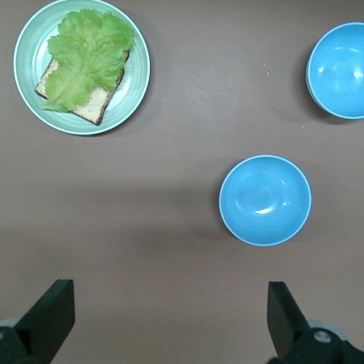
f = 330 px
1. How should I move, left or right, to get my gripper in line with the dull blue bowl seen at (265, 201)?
right
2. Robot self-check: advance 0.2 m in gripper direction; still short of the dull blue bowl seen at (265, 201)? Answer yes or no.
Yes.
